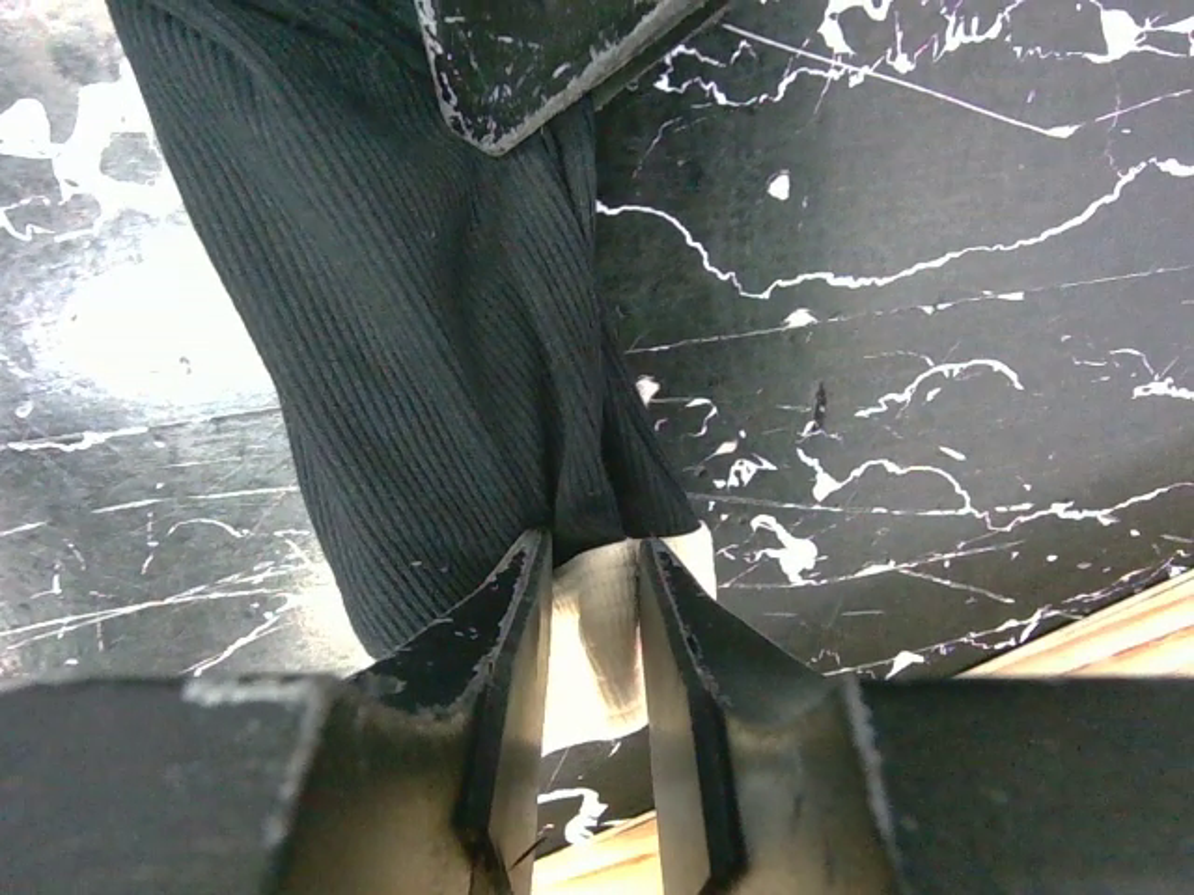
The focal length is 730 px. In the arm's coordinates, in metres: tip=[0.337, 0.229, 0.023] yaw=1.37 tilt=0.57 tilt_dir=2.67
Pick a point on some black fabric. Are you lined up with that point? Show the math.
Black fabric: pixel (407, 271)
Going straight down, the gripper lands at: (595, 550)
Error right in the picture ≈ -0.032 m
Error up in the picture ≈ 0.057 m
Picture right, in the arm's axes = (cos(yaw), sin(yaw)) = (cos(1.37), sin(1.37)) = (0.199, 0.980)
Picture up, in the arm's axes = (-sin(yaw), cos(yaw)) = (-0.980, 0.199)
Move = error right × picture right + error up × picture up = -0.032 × (0.199, 0.980) + 0.057 × (-0.980, 0.199) = (-0.062, -0.020) m
New position = tip + move = (0.337, 0.229) + (-0.062, -0.020) = (0.275, 0.209) m
Length of the move = √((-0.062)² + (-0.020)²) = 0.065 m
Lined up (within 0.02 m)? 0.065 ≥ 0.02, so no
